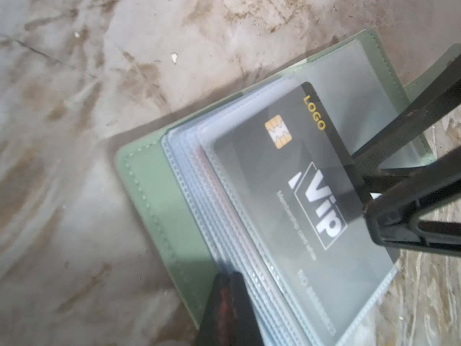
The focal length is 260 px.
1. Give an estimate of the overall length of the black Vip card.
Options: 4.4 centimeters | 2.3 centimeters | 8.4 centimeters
8.4 centimeters
